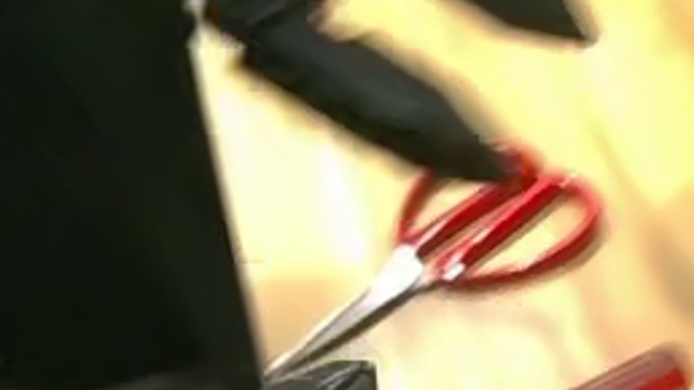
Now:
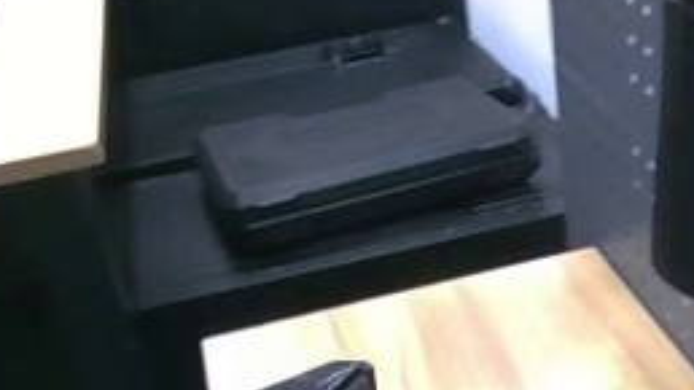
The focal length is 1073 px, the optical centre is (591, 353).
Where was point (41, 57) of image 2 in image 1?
out of view
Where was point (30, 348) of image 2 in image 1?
out of view
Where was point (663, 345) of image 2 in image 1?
out of view
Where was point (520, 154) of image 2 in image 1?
out of view
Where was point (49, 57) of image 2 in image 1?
out of view
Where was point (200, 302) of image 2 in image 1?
out of view
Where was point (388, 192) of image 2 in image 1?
out of view
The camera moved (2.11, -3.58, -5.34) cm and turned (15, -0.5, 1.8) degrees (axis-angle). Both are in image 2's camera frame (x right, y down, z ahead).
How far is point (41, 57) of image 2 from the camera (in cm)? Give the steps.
In image 1: out of view, so can't triangulate
Estimated depth: about 92.7 cm
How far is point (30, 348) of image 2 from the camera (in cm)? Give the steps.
In image 1: out of view, so can't triangulate
Estimated depth: about 90.1 cm
